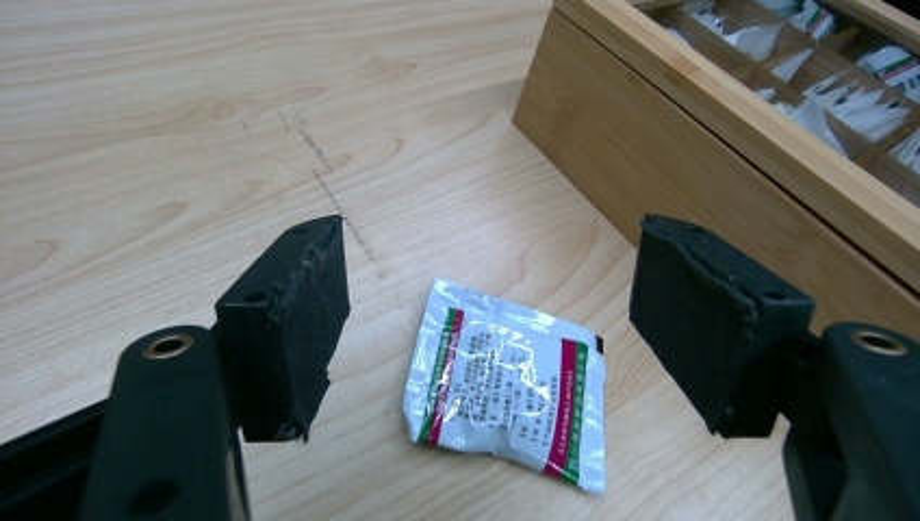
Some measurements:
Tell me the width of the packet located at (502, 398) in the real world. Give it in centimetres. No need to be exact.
8

